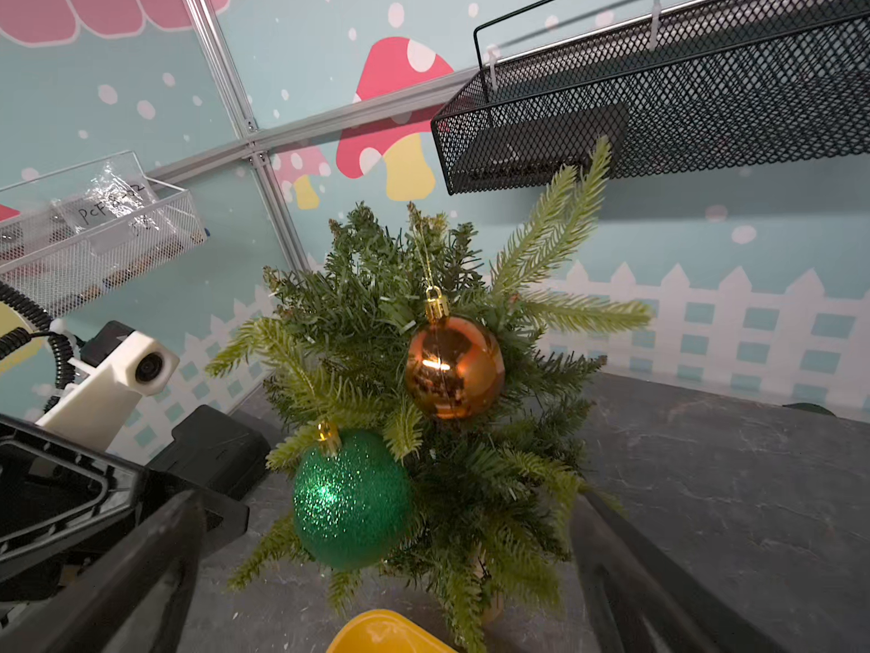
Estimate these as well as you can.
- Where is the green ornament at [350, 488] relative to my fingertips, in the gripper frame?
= left: 1.8 cm, then down: 5.3 cm, then forward: 5.3 cm
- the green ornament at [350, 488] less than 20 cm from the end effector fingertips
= yes
